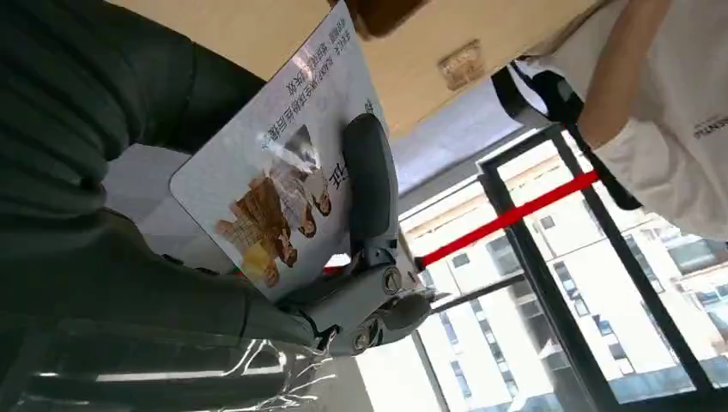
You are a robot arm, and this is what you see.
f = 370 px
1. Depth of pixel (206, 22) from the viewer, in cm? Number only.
30.5
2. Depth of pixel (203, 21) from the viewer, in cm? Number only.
30.4
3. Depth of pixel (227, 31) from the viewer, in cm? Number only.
32.1
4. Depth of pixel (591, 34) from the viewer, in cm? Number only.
58.8
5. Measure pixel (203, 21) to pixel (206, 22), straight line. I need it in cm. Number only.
0.2
